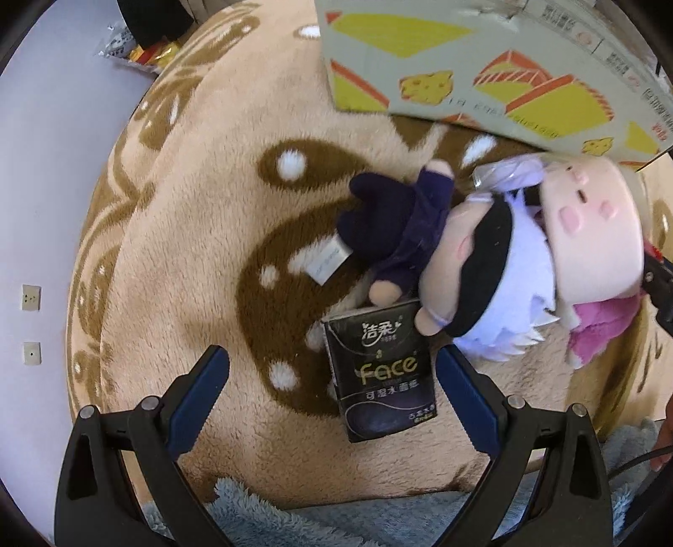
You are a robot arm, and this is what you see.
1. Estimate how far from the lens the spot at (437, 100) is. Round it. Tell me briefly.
Somewhere near 11 cm.
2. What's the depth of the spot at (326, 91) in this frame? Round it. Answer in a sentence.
It's roughly 14 cm from the lens.
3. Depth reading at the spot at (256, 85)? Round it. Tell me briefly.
Looks like 15 cm.
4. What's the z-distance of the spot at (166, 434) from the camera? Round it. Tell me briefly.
Close to 5 cm.
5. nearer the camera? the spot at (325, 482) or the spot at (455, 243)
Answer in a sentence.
I'd say the spot at (455, 243).
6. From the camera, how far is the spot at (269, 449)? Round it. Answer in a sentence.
I'd say 13 cm.
